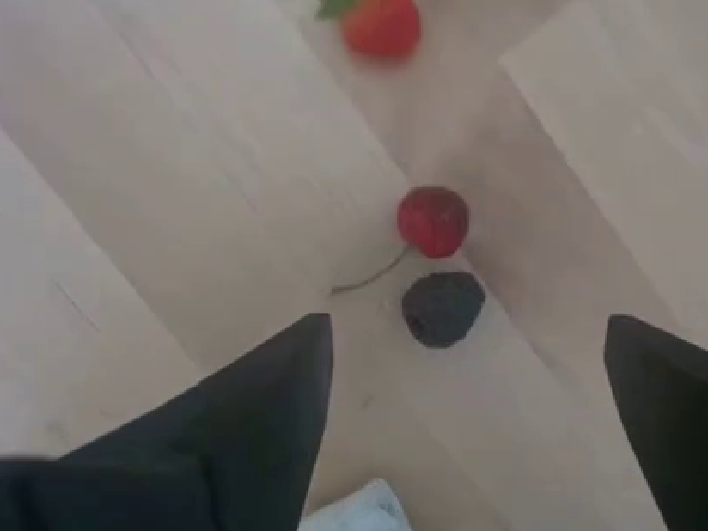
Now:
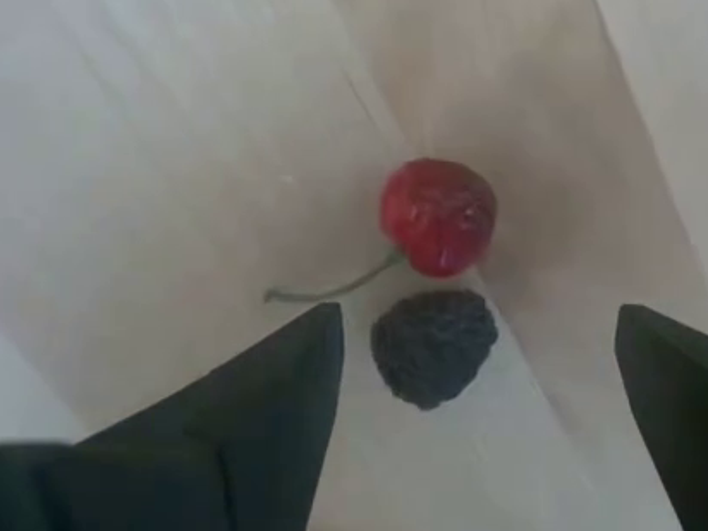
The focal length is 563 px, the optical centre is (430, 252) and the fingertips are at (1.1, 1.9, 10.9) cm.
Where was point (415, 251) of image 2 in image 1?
[420, 242]
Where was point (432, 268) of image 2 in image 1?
[432, 252]
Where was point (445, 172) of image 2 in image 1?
[434, 193]
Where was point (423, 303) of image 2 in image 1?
[430, 274]
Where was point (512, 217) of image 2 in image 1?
[485, 221]
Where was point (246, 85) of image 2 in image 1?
[304, 155]
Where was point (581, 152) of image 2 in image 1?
[524, 176]
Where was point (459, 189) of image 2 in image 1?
[444, 202]
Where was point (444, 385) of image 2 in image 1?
[451, 334]
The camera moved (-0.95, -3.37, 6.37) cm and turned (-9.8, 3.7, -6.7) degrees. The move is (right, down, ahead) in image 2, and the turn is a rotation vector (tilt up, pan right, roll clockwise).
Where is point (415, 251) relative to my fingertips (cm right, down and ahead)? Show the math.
Same point in image 1: (420, 242)
Lens distortion: small
With the camera's turn undone = (420, 242) rotated by (9.8, -3.7, 6.7) degrees = (390, 141)
Shift in y = 141 − 251 = -110 px
Pixels from centre = 141 − 252 = -111 px
Depth = (focal length × move down − pixels from centre × move ahead) / shift = (563 × (-3.37) − (-111) × 6.37) / (-110) = (-1897.31 − (-707.07)) / (-110) = -1190.24 / (-110) = 10.8 cm
Right of the camera = (x − centre x) × depth / focal length = (415 − 430) × 10.8 / 563 = -0.3 cm
Down from the camera = (y − centre y) × depth / focal length = (251 − 252) × 10.8 / 563 = 0.0 cm
From the fingertips = (right, down, depth) − fingertips = (-0.3, 0.0, 10.8) − (1.1, 1.9, 10.9) = (-1.4, -1.9, -0.1) cm
Would closing now pinch that exact spot? maybe
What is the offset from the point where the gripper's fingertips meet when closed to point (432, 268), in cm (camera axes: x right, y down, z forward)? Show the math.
Same point in image 1: (432, 252)
Lens distortion: small
With the camera's turn undone = (432, 252) rotated by (9.8, -3.7, 6.7) degrees = (401, 153)
Shift in y = 153 − 268 = -115 px
Pixels from centre = 153 − 252 = -99 px
Depth = (focal length × move down − pixels from centre × move ahead) / shift = (563 × (-3.37) − (-99) × 6.37) / (-115) = (-1897.31 − (-630.63)) / (-115) = -1266.68 / (-115) = 11.0 cm
Right of the camera = (x − centre x) × depth / focal length = (432 − 430) × 11.0 / 563 = 0.0 cm
Down from the camera = (y − centre y) × depth / focal length = (268 − 252) × 11.0 / 563 = 0.3 cm
From the fingertips = (right, down, depth) − fingertips = (0.0, 0.3, 11.0) − (1.1, 1.9, 10.9) = (-1.1, -1.6, 0.1) cm
Would closing now pinch that exact spot? maybe
